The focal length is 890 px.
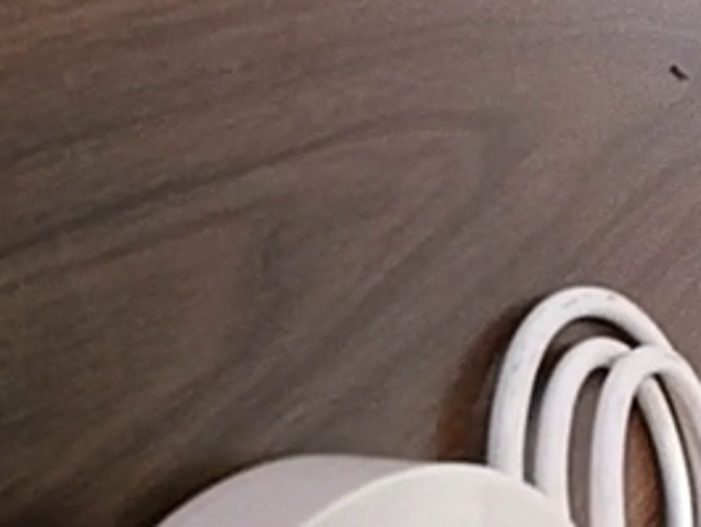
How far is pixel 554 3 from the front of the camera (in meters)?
0.246

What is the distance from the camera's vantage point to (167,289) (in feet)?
0.444

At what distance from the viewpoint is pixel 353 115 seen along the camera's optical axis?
0.174 metres

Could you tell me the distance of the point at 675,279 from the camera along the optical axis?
0.264m

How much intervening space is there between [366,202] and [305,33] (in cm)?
3.5

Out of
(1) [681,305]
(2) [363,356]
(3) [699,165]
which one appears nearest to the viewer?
(2) [363,356]

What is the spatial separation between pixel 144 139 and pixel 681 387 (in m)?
0.159

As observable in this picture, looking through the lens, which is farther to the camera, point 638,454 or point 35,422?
point 638,454

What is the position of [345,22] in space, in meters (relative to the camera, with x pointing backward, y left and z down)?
(-0.179, 0.000, -0.049)

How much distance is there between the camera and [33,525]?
111 millimetres

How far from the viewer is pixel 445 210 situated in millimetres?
187

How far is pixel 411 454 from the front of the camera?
16.6cm

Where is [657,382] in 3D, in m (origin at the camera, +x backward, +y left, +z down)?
(-0.228, -0.082, 0.030)

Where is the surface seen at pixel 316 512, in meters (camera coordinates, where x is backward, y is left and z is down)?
(-0.102, 0.004, 0.029)

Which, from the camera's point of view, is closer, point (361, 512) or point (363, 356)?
point (361, 512)

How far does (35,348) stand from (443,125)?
0.354ft

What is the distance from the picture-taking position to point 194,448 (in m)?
0.132

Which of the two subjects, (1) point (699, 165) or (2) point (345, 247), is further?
(1) point (699, 165)

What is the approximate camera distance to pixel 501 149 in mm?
207

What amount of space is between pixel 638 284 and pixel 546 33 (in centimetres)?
7.3

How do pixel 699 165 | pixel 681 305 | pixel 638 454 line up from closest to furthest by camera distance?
pixel 638 454 → pixel 681 305 → pixel 699 165

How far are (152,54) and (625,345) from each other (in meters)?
0.140

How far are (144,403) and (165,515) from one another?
0.017m
